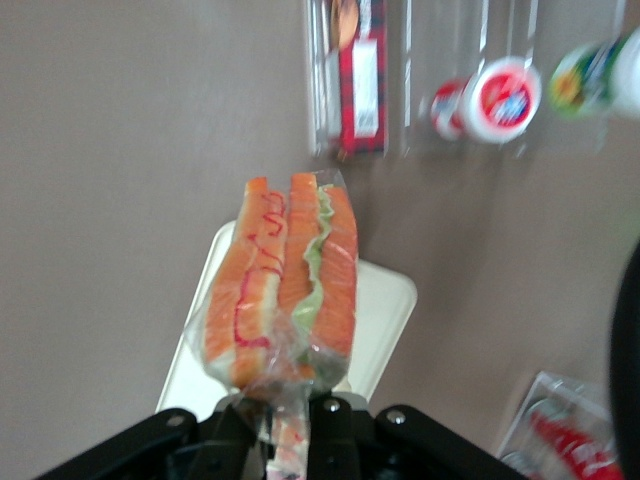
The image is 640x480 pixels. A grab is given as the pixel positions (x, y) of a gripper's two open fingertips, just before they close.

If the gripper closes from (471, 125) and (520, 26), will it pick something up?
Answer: No

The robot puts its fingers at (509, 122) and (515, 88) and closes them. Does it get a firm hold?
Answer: No

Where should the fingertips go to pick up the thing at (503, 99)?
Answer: [[482, 54], [487, 154]]

